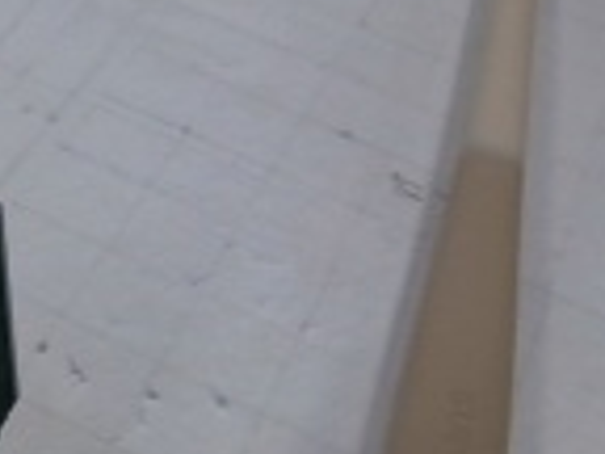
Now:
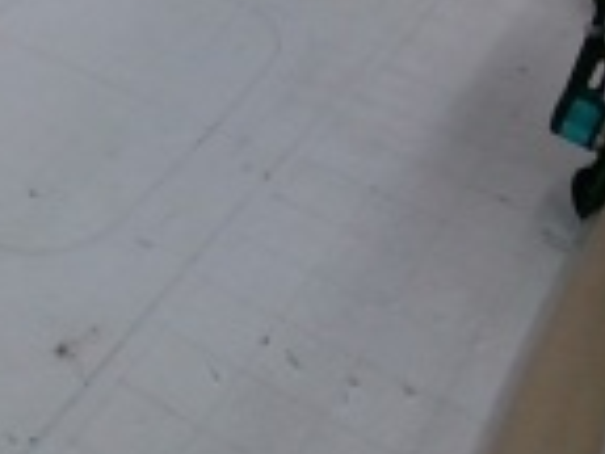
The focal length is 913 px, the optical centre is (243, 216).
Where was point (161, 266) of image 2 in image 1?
out of view
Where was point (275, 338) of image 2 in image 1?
[54, 342]
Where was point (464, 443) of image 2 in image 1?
out of view
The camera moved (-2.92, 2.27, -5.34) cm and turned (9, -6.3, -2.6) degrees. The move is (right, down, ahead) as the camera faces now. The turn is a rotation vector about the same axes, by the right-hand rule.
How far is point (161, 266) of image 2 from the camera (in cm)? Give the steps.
Match in image 1: out of view, so can't triangulate
Depth by eye ≈ 25.7 cm
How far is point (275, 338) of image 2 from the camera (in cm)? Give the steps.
Match in image 1: (54, 342)
Lens distortion: small
With the camera's turn undone = (54, 342) rotated by (-9, 6.3, 2.6) degrees = (143, 482)
Disparity in y = 482 - 338 = 144 px
Pixels from centre = 482 - 216 = 266 px
Depth = (focal length × move down - pixels from centre × move ahead) / disparity = (913 × 2.27 - 266 × (-5.34)) / 144 = (2072.51 - (-1420.44)) / 144 = 3492.95 / 144 = 24.3 cm
